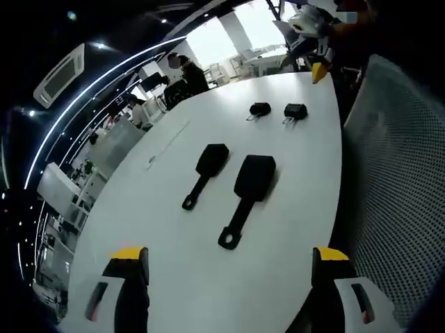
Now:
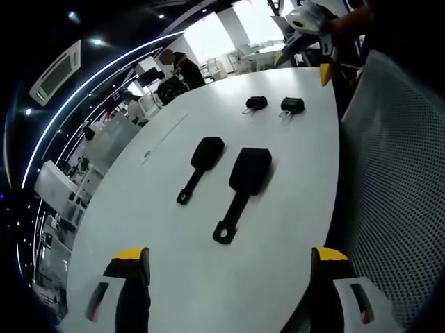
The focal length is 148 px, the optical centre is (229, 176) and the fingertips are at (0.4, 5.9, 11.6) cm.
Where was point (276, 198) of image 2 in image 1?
[280, 204]
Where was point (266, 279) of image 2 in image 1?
[270, 282]
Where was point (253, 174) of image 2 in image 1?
[257, 181]
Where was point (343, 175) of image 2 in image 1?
[345, 180]
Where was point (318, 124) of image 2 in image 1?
[320, 130]
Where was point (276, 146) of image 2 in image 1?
[280, 153]
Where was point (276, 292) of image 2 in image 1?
[279, 295]
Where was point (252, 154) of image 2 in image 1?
[257, 161]
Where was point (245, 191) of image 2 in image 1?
[250, 197]
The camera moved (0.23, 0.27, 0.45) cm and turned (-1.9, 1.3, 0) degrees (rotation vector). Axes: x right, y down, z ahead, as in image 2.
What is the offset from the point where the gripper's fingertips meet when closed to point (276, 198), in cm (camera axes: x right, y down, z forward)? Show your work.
In image 1: (280, 204)
Lens distortion: small
With the camera's turn undone = (280, 204) rotated by (1.9, -1.3, 0) degrees = (276, 199)
Disparity in y = 199 - 198 = 1 px, too small to triangulate
Depth by eye ≈ 19.5 cm
Right of the camera ≈ 6.5 cm
Down from the camera ≈ 2.9 cm
Offset = (right, down, depth) - fingertips = (6.5, 2.9, 19.5) - (0.4, 5.9, 11.6) = (6.1, -3.0, 7.9) cm
Between the fingers? no
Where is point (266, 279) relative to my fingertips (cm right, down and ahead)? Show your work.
In image 1: (270, 282)
Lens distortion: too large to triangulate
Depth by eye ≈ 13.6 cm
Right of the camera ≈ 4.3 cm
Down from the camera ≈ 11.8 cm
Offset = (right, down, depth) - fingertips = (4.3, 11.8, 13.6) - (0.4, 5.9, 11.6) = (3.9, 5.9, 2.0) cm
Between the fingers? no
